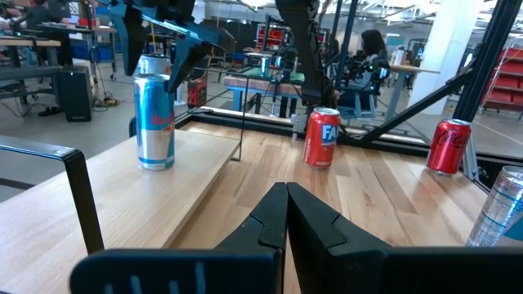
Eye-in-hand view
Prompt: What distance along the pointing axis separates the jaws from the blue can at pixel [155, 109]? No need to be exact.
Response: 27 cm.

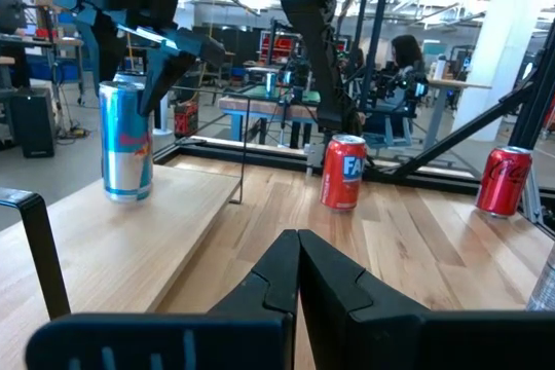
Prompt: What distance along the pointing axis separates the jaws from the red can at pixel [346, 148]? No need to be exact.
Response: 43 cm.

